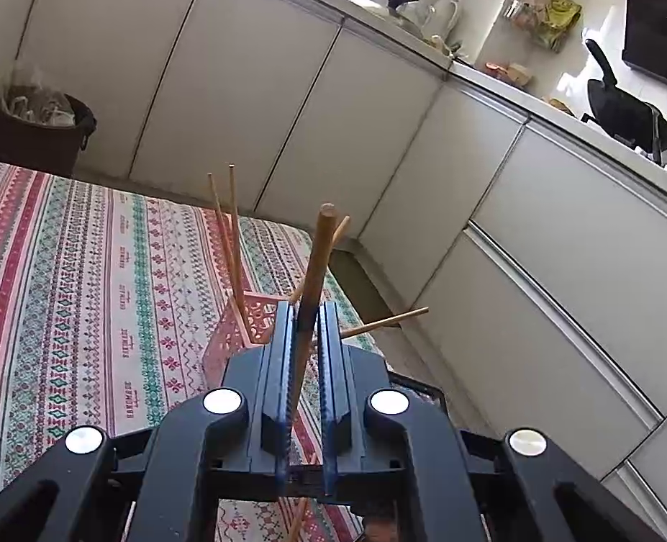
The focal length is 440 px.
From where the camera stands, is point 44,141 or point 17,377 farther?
point 44,141

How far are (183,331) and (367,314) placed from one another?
2.981ft

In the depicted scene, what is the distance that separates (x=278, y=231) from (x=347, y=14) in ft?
2.280

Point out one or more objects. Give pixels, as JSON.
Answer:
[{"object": "upright round wooden chopstick", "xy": [315, 270]}]

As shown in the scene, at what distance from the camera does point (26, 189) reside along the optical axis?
49.7 cm

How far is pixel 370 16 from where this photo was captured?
3.539 feet

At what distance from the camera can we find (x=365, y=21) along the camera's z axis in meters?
1.084

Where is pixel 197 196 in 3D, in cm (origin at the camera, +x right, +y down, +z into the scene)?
(-39.9, -21.2, 124.8)

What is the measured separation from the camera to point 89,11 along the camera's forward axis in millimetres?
811

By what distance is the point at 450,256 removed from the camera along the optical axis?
1197mm

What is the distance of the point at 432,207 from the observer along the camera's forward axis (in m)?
1.281

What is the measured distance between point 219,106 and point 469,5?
1.213 meters

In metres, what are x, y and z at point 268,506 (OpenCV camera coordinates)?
(-0.054, 0.211, 0.352)

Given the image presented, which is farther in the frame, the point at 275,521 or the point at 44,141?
the point at 44,141

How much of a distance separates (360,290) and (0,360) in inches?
47.08

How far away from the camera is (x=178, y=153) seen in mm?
1142

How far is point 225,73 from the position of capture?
41.25 inches

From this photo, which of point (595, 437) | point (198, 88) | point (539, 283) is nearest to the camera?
point (595, 437)
